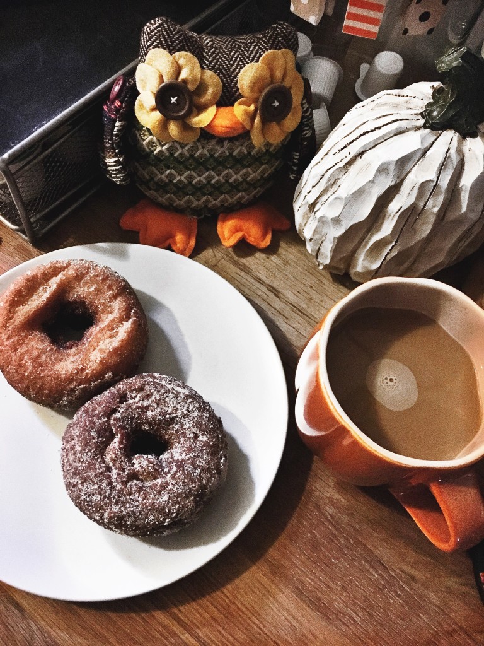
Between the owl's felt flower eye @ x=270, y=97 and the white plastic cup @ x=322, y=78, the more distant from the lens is the white plastic cup.
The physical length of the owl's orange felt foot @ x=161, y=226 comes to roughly 52mm.
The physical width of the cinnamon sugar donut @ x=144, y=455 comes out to 90mm.
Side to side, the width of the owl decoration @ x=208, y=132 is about 158mm.
